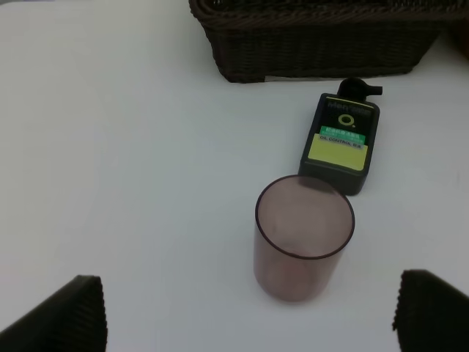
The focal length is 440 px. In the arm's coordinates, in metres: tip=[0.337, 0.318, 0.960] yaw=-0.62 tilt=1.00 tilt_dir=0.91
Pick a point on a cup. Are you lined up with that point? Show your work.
Cup: at (305, 219)
Going straight down, the gripper lands: below the picture
Offset right in the picture: about 0.064 m
Offset up in the picture: about 0.133 m
Picture right, in the arm's axes = (cos(yaw), sin(yaw)) = (cos(-0.62), sin(-0.62)) = (0.814, -0.581)
Picture up, in the arm's axes = (-sin(yaw), cos(yaw)) = (0.581, 0.814)
Move = offset right * picture right + offset up * picture up = 0.064 * (0.814, -0.581) + 0.133 * (0.581, 0.814) = (0.129, 0.071) m
Goal = tip + move = (0.337, 0.318) + (0.129, 0.071) = (0.466, 0.389) m
Length of the move = sqrt(0.129^2 + 0.071^2) = 0.147 m
Lined up (within 0.02 m)? 0.147 >= 0.02, so no
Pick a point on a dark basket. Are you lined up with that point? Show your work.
Dark basket: at (261, 38)
Going straight down, the gripper lands: below the picture
Offset right in the picture: about 0.035 m
Offset up in the picture: about 0.347 m
Picture right, in the arm's axes = (cos(yaw), sin(yaw)) = (cos(-0.62), sin(-0.62)) = (0.814, -0.581)
Picture up, in the arm's axes = (-sin(yaw), cos(yaw)) = (0.581, 0.814)
Move = offset right * picture right + offset up * picture up = 0.035 * (0.814, -0.581) + 0.347 * (0.581, 0.814) = (0.230, 0.262) m
Goal = tip + move = (0.337, 0.318) + (0.230, 0.262) = (0.567, 0.580) m
Length of the move = sqrt(0.230^2 + 0.262^2) = 0.349 m
Lined up (within 0.02 m)? 0.349 >= 0.02, so no
